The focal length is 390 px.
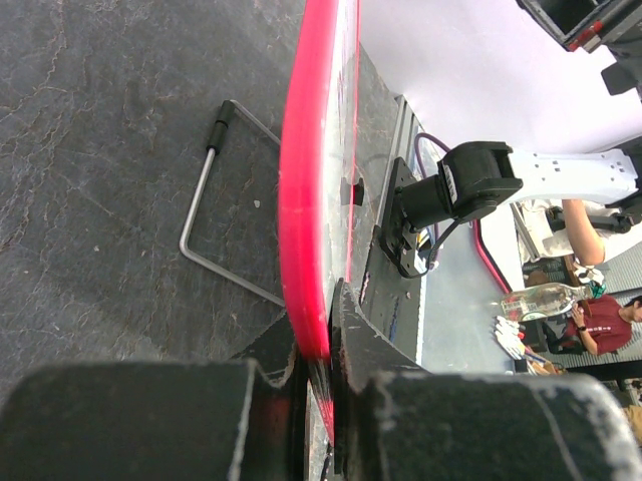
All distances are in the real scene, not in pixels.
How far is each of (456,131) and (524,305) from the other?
389 mm

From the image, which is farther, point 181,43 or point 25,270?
point 181,43

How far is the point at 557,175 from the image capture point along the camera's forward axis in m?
0.479

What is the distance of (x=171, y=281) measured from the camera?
0.237m

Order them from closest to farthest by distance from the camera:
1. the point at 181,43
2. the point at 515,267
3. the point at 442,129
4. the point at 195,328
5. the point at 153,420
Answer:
1. the point at 153,420
2. the point at 195,328
3. the point at 181,43
4. the point at 442,129
5. the point at 515,267

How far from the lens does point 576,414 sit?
3.5 centimetres

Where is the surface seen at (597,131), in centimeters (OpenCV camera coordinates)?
(52.0, -21.1, 74.9)

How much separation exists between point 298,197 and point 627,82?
1.228 ft

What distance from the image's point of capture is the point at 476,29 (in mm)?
644

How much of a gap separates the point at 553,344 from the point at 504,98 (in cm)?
388.2

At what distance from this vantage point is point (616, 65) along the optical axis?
0.314 meters

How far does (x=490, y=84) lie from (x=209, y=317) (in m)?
0.677

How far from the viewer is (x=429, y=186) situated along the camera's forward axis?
1.664 feet

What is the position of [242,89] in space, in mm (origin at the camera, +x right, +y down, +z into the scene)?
(-76, -136, 352)

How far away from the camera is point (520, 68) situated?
2.230 feet

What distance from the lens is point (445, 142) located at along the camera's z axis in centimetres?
81.4

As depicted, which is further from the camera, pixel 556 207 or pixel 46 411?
pixel 556 207

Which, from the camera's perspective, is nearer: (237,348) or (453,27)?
(237,348)

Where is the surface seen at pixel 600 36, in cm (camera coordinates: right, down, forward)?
(16.8, -12.6, 24.0)

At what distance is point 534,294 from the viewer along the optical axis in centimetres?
81.3

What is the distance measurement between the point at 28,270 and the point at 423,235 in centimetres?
49.5

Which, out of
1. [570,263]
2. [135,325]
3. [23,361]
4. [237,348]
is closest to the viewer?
[23,361]

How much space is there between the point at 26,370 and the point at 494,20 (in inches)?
29.05
